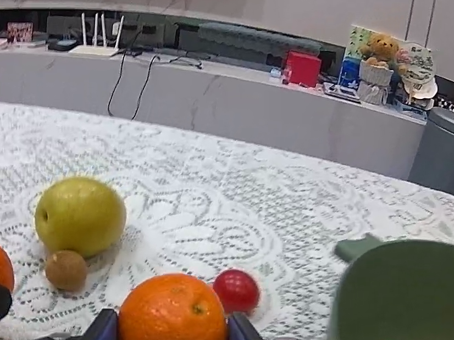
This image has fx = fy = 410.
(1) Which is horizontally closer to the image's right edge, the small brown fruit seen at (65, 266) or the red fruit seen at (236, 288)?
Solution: the red fruit
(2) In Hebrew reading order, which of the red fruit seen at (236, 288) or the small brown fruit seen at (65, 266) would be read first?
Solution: the red fruit
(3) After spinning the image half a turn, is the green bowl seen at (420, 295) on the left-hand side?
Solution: yes
